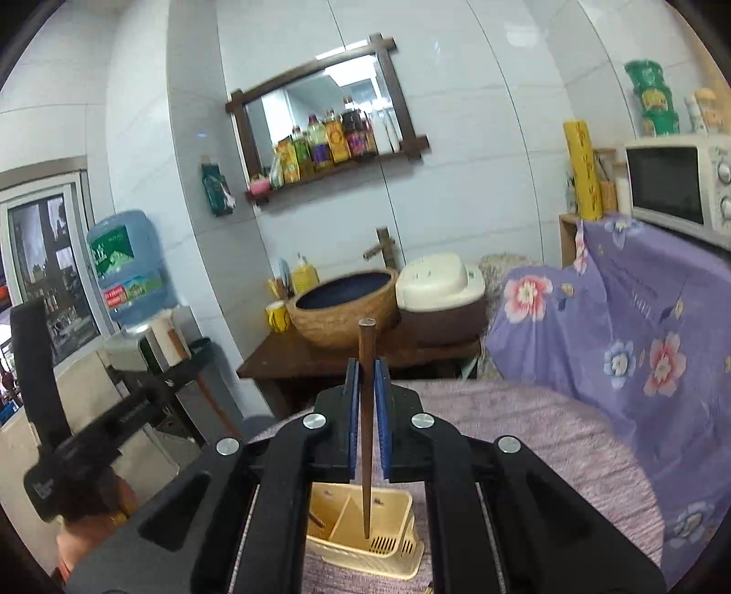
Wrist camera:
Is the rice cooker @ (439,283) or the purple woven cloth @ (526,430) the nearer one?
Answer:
The purple woven cloth
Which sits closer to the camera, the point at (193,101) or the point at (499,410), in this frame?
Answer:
The point at (499,410)
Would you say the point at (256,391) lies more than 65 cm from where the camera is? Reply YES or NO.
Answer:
YES
